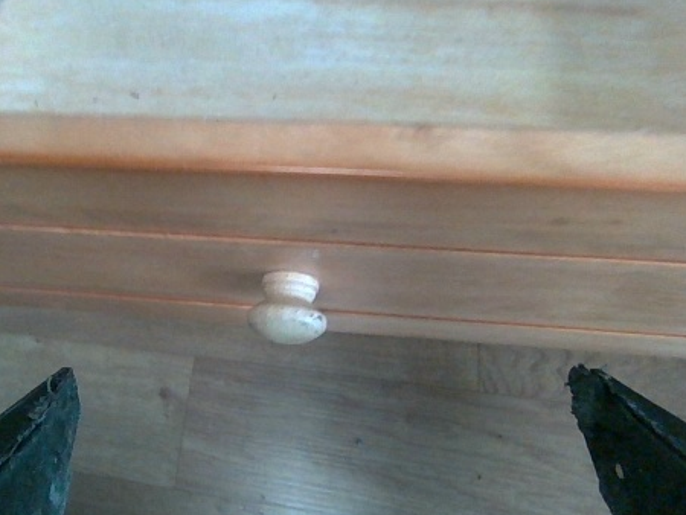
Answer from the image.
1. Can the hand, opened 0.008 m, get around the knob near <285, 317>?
No
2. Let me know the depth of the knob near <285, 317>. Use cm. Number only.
18.4
